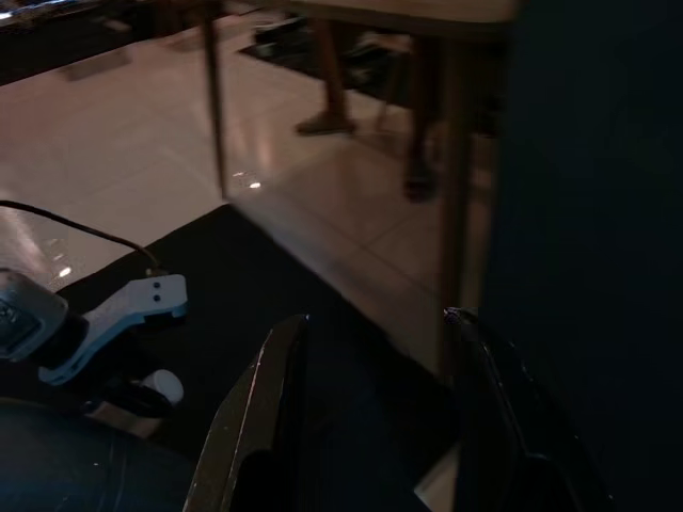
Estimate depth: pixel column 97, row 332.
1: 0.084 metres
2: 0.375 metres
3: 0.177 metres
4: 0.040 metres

2: 0.375 metres

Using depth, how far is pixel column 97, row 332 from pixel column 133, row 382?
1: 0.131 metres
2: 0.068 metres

2: 0.068 metres

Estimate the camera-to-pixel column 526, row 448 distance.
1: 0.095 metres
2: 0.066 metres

2: 0.066 metres

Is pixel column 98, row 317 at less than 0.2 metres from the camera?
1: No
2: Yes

1: No

